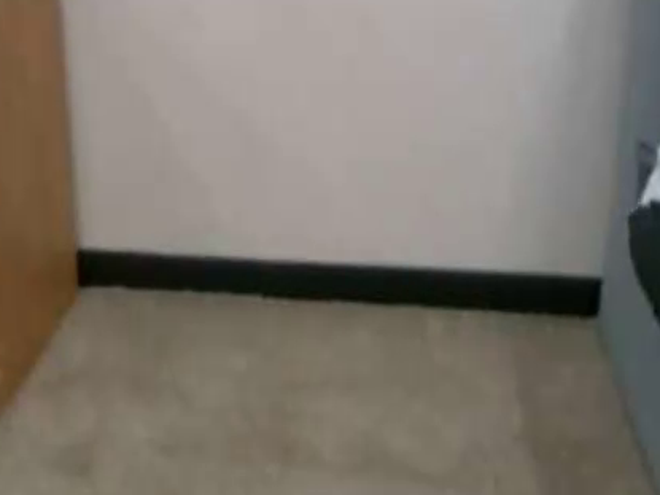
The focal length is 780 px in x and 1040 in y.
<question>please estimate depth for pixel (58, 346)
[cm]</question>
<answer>113 cm</answer>
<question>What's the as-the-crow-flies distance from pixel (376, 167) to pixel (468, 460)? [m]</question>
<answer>0.38 m</answer>
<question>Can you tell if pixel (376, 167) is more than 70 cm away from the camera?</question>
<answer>yes</answer>
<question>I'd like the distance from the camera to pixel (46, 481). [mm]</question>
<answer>893 mm</answer>
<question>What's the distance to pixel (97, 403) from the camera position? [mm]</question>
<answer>1023 mm</answer>
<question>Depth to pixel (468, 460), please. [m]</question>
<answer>0.97 m</answer>
